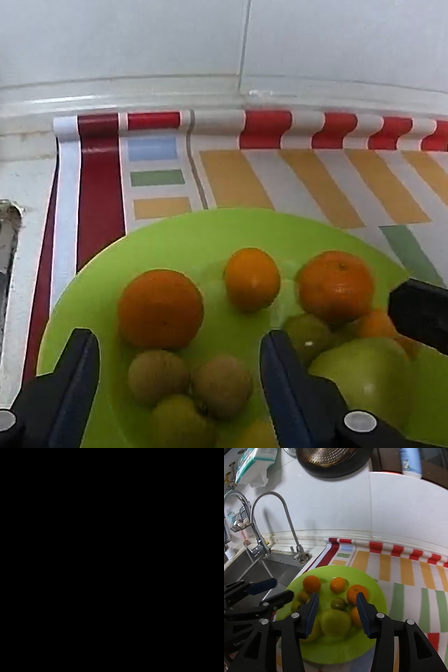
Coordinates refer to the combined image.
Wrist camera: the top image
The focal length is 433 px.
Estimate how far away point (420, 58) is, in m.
0.353
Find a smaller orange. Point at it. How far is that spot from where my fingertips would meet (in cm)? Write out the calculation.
Where the fingertips would meet: pixel (178, 343), depth ≈ 13.1 cm
Smaller orange: pixel (251, 279), depth ≈ 22.0 cm
Ahead = object depth − fingertip depth = 22.0 − 13.1 = 8.9 cm
Right of the fingertips ≈ 3.8 cm
Down from the fingertips ≈ -1.0 cm
Total distance = √(ahead² + right² + down²) = √(8.9² + 3.8² + (-1.0)²) = 9.7 cm
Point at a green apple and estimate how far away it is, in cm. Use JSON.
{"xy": [367, 375], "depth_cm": 15.6}
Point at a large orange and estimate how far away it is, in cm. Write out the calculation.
Position in the image: (159, 308)
Opposite edges: (117, 308), (203, 311)
Span in pixels = √((203 − 117)² + (311 − 308)²) = 86 px
Physical span ≈ 4.0 cm
Depth = focal length × physical span ÷ span in pixels = 433 × 4.0 ÷ 86 = 20.1 cm
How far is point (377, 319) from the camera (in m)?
0.200
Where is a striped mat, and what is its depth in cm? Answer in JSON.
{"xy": [325, 181], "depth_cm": 34.1}
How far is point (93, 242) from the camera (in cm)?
27.7
